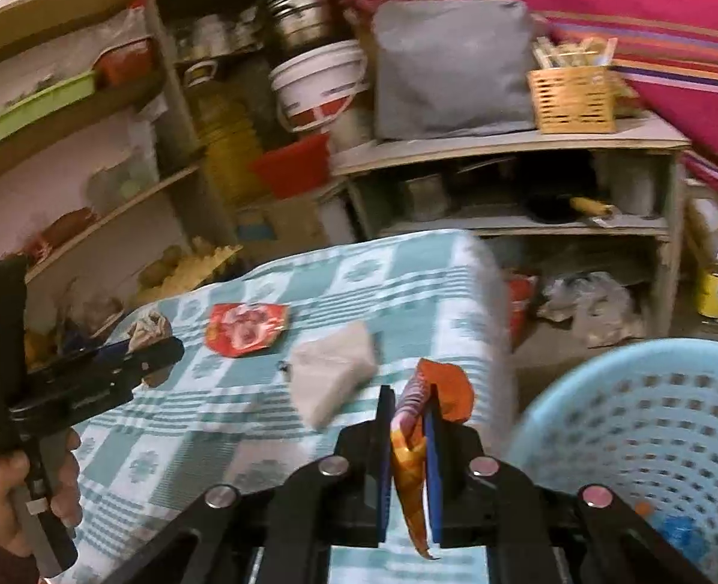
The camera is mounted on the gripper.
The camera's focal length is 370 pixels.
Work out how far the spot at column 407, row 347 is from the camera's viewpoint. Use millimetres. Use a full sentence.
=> The estimated depth of the spot at column 407, row 347 from the camera is 318 millimetres.
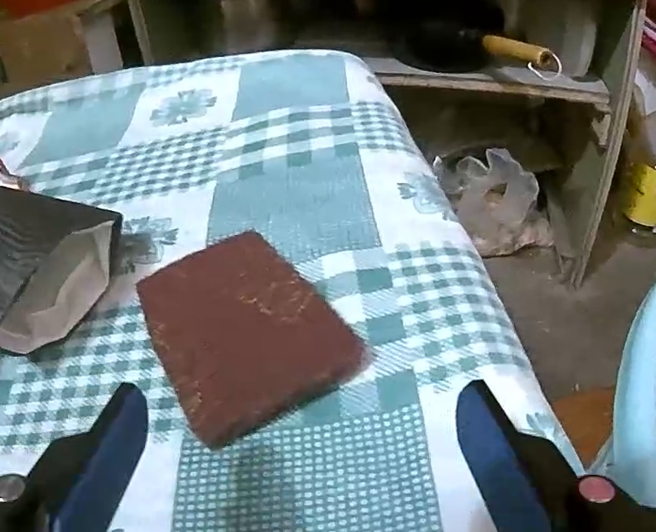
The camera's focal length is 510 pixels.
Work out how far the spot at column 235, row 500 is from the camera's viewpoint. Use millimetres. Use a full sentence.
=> The estimated depth of the spot at column 235, row 500 from the camera is 142 millimetres.
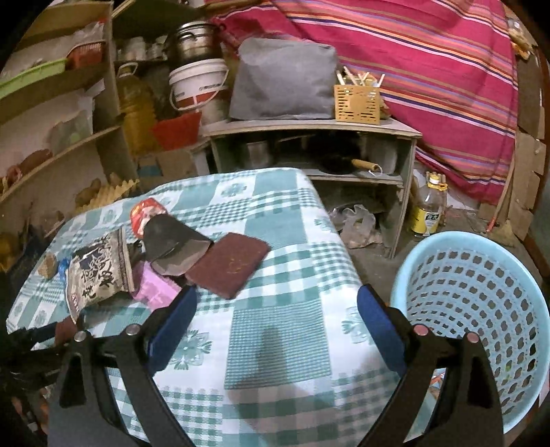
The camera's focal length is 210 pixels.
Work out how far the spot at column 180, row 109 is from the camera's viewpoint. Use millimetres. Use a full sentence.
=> The estimated depth of the spot at column 180, row 109 from the camera is 811 millimetres.
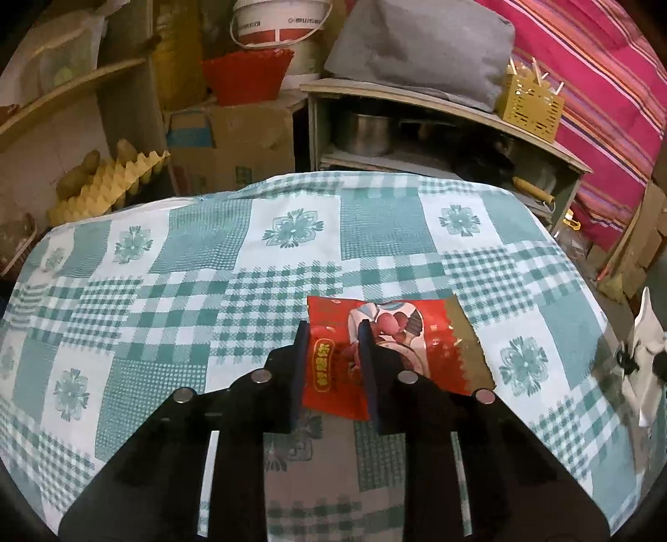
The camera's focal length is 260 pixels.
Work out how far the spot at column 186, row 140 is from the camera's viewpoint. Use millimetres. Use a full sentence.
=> The estimated depth of the spot at column 186, row 140 from the camera is 478 millimetres.
